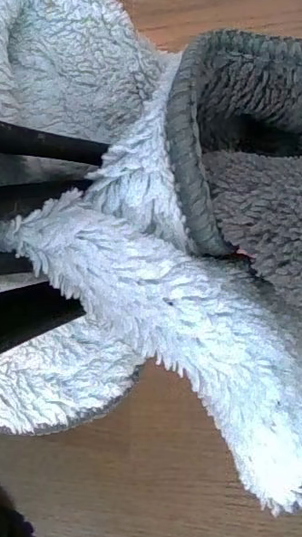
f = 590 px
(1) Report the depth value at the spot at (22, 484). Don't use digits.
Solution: Fifty-eight centimetres
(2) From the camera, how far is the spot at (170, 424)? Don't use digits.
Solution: Fifty-one centimetres
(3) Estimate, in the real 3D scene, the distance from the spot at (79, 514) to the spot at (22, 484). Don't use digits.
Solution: Six centimetres
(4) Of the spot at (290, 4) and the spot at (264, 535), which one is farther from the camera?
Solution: The spot at (264, 535)
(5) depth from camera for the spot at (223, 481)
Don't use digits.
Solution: Fifty centimetres
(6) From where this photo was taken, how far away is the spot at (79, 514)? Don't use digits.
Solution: Fifty-six centimetres
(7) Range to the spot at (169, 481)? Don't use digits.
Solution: Fifty-two centimetres
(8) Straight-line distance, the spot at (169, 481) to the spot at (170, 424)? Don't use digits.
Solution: Five centimetres
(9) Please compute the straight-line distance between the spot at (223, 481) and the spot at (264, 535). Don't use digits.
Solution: Five centimetres
